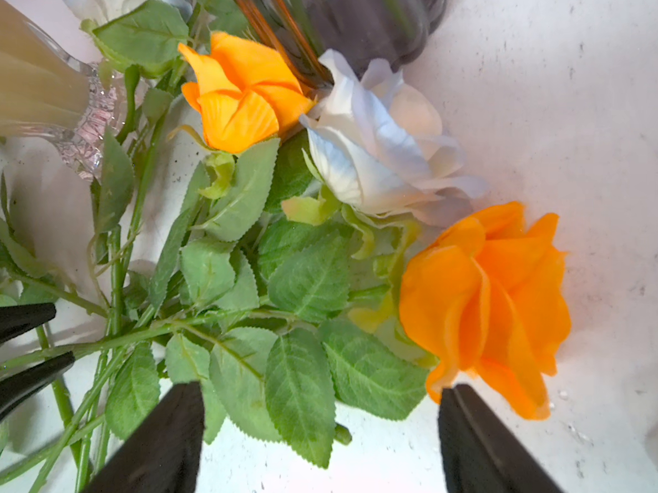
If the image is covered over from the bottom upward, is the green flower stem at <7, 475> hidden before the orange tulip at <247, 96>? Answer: Yes.
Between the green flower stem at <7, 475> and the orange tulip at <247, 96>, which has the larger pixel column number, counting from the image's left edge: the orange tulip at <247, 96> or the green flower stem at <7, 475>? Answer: The orange tulip.
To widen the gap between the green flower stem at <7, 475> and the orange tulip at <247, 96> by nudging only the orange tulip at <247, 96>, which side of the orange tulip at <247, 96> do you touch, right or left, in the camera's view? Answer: Left.
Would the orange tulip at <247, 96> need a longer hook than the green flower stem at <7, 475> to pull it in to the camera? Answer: No.
